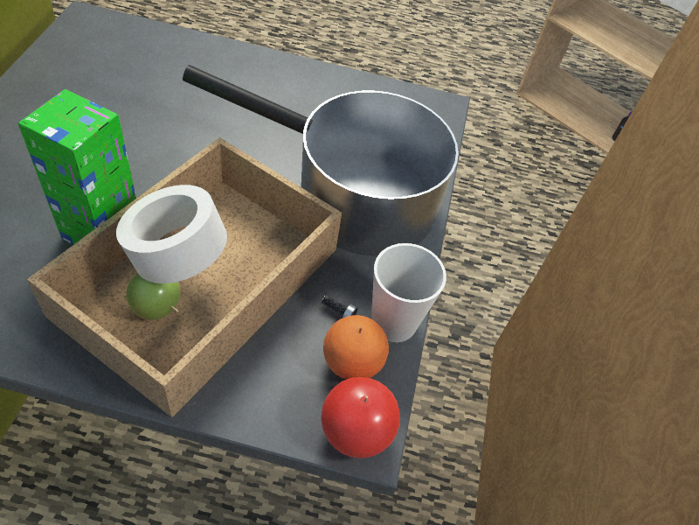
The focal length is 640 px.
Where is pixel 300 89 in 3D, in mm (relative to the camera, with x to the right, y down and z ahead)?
(-80, -280, 1044)

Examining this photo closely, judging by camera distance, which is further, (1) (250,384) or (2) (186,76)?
(2) (186,76)

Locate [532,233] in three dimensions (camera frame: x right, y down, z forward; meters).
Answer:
(0.544, -0.087, 1.911)

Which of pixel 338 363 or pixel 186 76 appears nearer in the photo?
pixel 338 363

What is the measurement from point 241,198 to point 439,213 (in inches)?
10.95

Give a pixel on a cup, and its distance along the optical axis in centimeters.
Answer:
(406, 282), 77.8 centimeters

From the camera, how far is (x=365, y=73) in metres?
1.091

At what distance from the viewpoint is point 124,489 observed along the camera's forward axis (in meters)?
1.339

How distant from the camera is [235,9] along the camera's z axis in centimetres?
242.5

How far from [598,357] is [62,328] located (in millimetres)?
708

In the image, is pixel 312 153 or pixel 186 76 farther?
pixel 312 153

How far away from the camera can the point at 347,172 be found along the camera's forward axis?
0.937m

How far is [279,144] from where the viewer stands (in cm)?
96.2

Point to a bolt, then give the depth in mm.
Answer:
(339, 306), 781 mm

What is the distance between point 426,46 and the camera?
242.3 cm

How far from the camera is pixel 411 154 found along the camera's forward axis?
940 millimetres

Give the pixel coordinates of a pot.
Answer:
(364, 160)

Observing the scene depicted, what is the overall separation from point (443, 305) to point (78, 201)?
115.2 centimetres

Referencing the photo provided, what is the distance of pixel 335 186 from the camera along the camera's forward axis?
2.531 feet

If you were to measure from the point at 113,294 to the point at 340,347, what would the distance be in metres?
0.288
